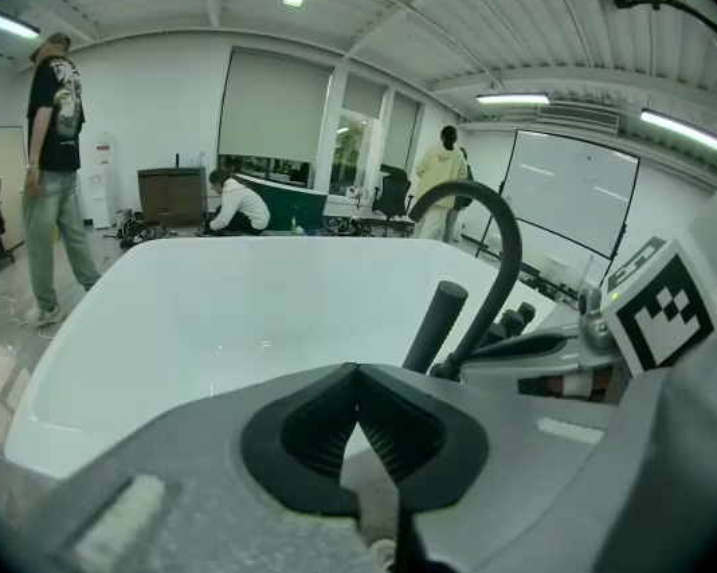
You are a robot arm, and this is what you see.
the point at (356, 226) range from camera: 2.72 meters.
depth at the point at (288, 168): 2.67 meters.
point-to-point distance the point at (356, 226)–the point at (206, 195): 2.08 meters.
the point at (259, 144)-the point at (394, 291) closer to camera: The point at (394, 291).
the point at (265, 129) vs the point at (333, 305) closest: The point at (333, 305).
measured depth of the point at (206, 195): 2.07 meters.
straight-line distance the point at (333, 305) to the point at (265, 129): 2.85 meters.
